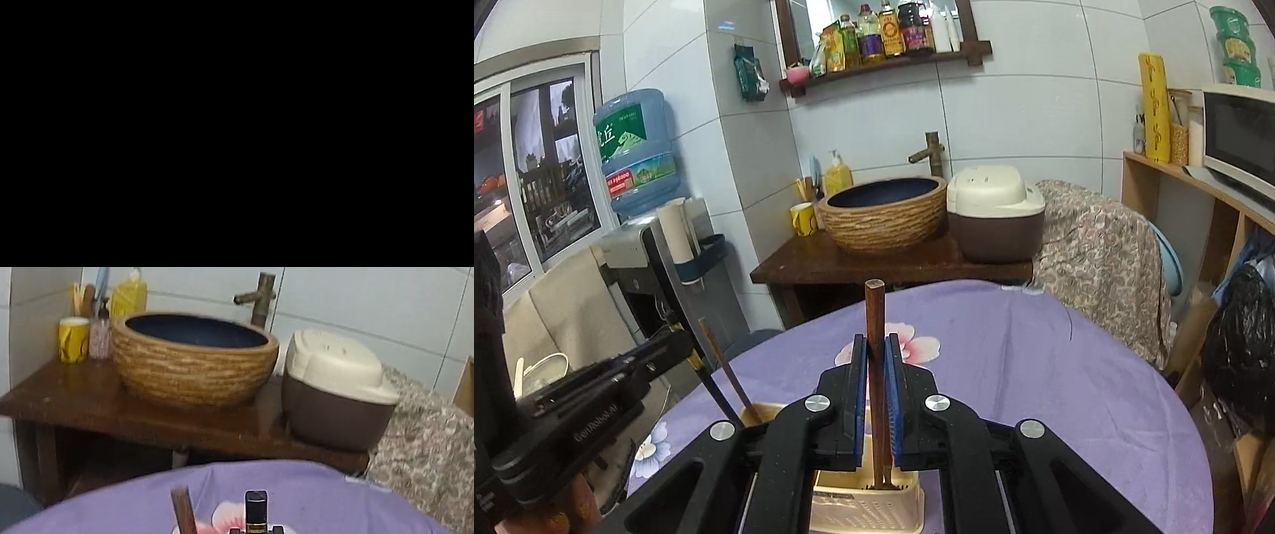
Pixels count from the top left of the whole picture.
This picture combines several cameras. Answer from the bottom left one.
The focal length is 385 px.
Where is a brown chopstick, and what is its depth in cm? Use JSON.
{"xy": [187, 529], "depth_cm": 16.2}
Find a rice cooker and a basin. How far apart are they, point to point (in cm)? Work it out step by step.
Rice cooker: pixel (333, 385), depth ≈ 67.3 cm
Basin: pixel (196, 360), depth ≈ 69.5 cm
Offset across the image ≈ 25.3 cm
Depth offset = 69.5 - 67.3 = 2.2 cm
Total distance = √(offset across the image² + depth offset²) = √(25.3² + 2.2²) = 25.4 cm
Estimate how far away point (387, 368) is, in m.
1.079
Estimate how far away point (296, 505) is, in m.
0.545
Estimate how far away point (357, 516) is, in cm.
54.6
